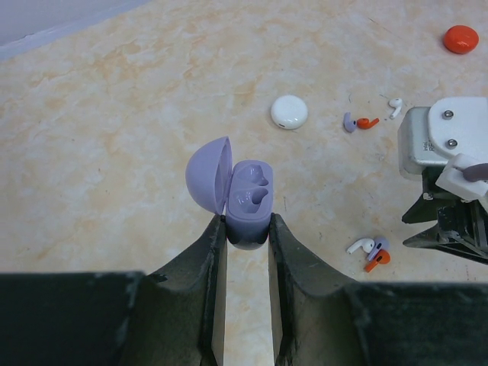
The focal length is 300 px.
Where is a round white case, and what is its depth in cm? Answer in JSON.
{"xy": [290, 112], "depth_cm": 39.2}
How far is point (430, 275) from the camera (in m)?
0.332
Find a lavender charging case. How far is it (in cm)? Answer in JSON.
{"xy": [250, 194], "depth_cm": 13.6}
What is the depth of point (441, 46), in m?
0.475
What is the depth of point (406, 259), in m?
0.339
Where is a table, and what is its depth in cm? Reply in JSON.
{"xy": [137, 114], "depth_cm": 40.8}
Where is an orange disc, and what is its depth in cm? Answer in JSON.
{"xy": [460, 39], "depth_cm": 45.6}
